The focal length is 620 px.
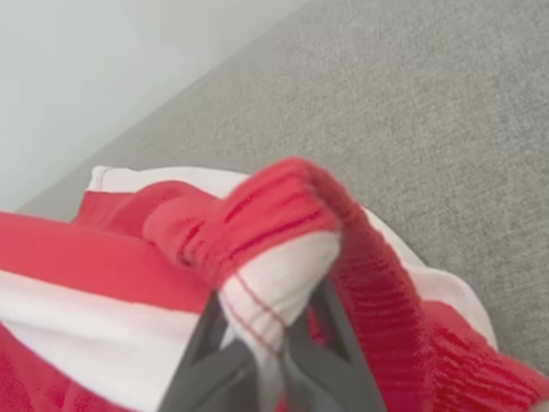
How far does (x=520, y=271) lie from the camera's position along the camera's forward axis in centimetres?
15.7

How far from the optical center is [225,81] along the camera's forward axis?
35.9 centimetres

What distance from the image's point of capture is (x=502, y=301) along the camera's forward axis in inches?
6.12

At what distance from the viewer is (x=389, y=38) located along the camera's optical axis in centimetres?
26.0

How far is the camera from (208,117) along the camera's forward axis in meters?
0.340

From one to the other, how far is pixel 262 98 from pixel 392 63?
8.1 cm

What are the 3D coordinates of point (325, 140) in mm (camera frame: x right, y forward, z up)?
(21, 246, 26)

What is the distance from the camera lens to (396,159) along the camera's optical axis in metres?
0.211

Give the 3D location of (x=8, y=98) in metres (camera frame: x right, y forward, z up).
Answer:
(-0.263, 0.625, 0.106)

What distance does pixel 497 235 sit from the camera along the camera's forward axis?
6.61 inches

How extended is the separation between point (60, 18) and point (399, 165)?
0.442 metres

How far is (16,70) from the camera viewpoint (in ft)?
1.972

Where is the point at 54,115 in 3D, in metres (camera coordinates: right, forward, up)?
(-0.222, 0.636, 0.091)

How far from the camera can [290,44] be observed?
0.327 metres
